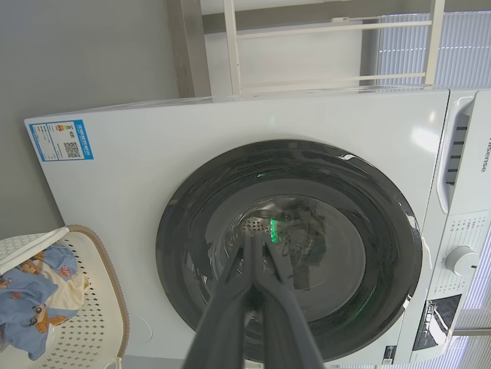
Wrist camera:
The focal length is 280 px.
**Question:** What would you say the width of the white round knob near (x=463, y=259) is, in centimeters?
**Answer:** Approximately 4.8 cm

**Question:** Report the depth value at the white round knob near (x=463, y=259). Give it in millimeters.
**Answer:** Approximately 458 mm

